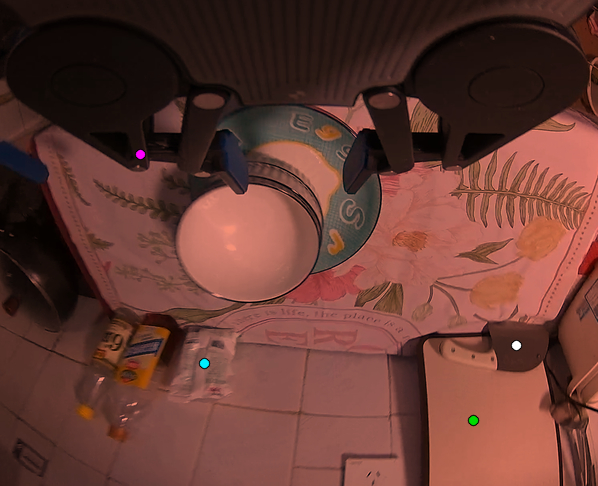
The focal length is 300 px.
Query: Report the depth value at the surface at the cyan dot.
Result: It's 46.9 centimetres away.
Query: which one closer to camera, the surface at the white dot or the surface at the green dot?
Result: It's the surface at the green dot.
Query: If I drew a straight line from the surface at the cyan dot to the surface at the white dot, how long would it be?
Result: Roughly 56.2 centimetres.
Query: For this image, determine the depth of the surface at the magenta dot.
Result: Looks like 8.5 centimetres.
